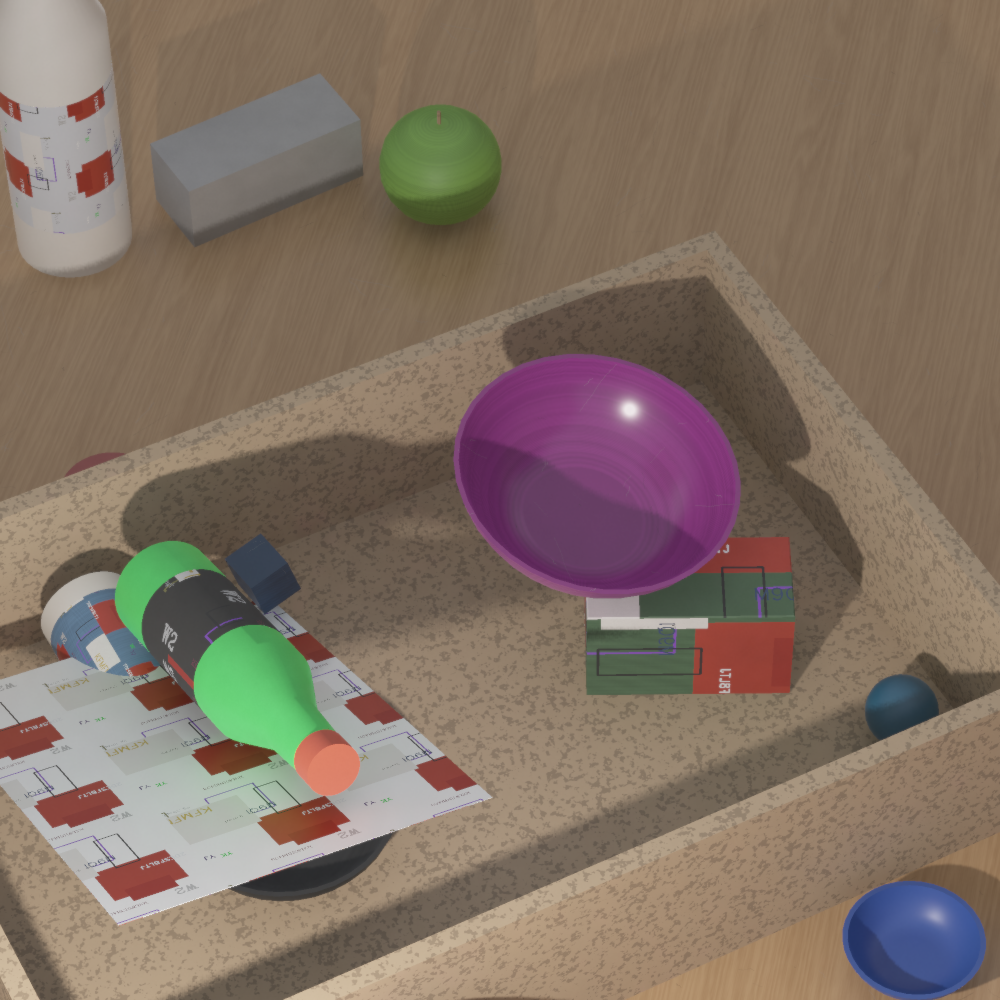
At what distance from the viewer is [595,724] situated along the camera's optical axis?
2180 mm

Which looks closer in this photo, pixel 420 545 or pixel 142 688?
pixel 142 688

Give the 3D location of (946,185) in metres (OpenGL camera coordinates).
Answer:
(0.299, 0.210, -2.483)

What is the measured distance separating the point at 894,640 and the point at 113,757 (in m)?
0.49

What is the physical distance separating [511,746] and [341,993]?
29.0 cm

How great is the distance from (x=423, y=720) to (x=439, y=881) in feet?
0.38

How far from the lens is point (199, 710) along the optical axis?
205.9 centimetres

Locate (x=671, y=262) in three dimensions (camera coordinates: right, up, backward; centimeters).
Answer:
(10.5, 14.5, -226.8)

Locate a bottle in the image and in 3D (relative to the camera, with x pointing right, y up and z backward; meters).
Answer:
(231, 661), at (-0.143, -0.086, -1.982)

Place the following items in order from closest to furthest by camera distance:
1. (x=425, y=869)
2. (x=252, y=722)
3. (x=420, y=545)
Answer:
(x=252, y=722) → (x=425, y=869) → (x=420, y=545)

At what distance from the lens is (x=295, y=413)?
219.6 centimetres

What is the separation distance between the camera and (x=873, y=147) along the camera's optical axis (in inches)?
98.76

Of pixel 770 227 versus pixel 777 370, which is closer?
pixel 777 370

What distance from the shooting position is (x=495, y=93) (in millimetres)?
2549

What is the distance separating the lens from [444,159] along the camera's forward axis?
2409mm

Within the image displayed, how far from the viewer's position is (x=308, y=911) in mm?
2094

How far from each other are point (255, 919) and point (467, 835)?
0.13 meters

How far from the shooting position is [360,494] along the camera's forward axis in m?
2.28
